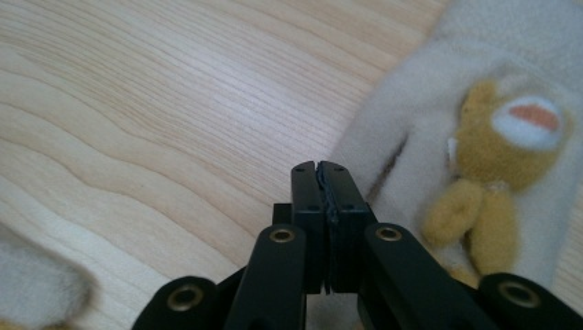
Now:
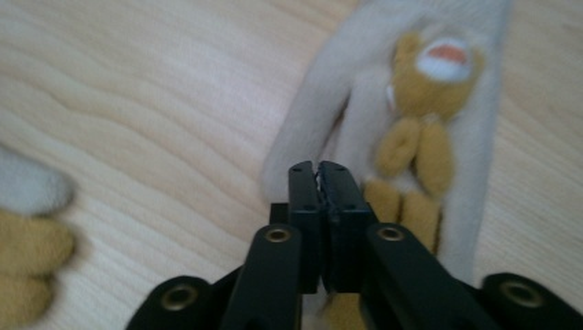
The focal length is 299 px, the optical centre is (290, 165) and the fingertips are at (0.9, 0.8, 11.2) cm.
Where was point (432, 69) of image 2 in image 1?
[512, 131]
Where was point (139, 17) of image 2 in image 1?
[164, 73]
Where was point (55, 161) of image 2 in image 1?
[68, 250]
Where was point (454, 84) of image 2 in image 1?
[536, 153]
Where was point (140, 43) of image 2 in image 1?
[166, 104]
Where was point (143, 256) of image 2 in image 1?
out of view
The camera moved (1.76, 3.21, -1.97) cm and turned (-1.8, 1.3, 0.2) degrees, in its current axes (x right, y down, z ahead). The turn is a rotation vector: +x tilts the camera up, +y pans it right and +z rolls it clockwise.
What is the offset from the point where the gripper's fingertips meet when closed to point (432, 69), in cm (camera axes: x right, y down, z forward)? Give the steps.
In image 1: (512, 131)
Lens distortion: small
Corrected for the turn = (512, 131) rotated by (1.8, -1.3, -0.2) degrees = (502, 121)
Parallax in x = 502 − 432 = 70 px
Pixels from centre = 502 − 290 = 212 px
Depth = (focal length × move right − pixels from centre × move ahead) ÷ parallax = (299 × 1.76 − 212 × (-1.97)) ÷ 70 = (526.24 − (-417.64)) ÷ 70 = 943.88 ÷ 70 = 13.5 cm
Right of the camera = (x − centre x) × depth ÷ focal length = (432 − 290) × 13.5 ÷ 299 = 6.4 cm
Down from the camera = (y − centre y) × depth ÷ focal length = (69 − 165) × 13.5 ÷ 299 = -4.3 cm
Offset = (right, down, depth) − fingertips = (6.4, -4.3, 13.5) − (0.9, 0.8, 11.2) = (5.5, -5.1, 2.3) cm
If I closed now, would that point be between the fingertips? no
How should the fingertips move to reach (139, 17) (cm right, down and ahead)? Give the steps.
In image 1: (164, 73)
Lens distortion: small
Corrected for the turn = (164, 73) rotated by (1.8, -1.3, -0.2) degrees = (154, 62)
Parallax in y = 62 − 17 = 45 px
Pixels from centre = 62 − 165 = -103 px
Depth = (focal length × move down − pixels from centre × move ahead) ÷ parallax = (299 × 3.21 − (-103) × (-1.97)) ÷ 45 = (959.79 − 202.91) ÷ 45 = 756.88 ÷ 45 = 16.8 cm
Right of the camera = (x − centre x) × depth ÷ focal length = (139 − 290) × 16.8 ÷ 299 = -8.5 cm
Down from the camera = (y − centre y) × depth ÷ focal length = (17 − 165) × 16.8 ÷ 299 = -8.3 cm
Offset = (right, down, depth) − fingertips = (-8.5, -8.3, 16.8) − (0.9, 0.8, 11.2) = (-9.4, -9.1, 5.6) cm
If I closed now, would that point be between the fingertips? no
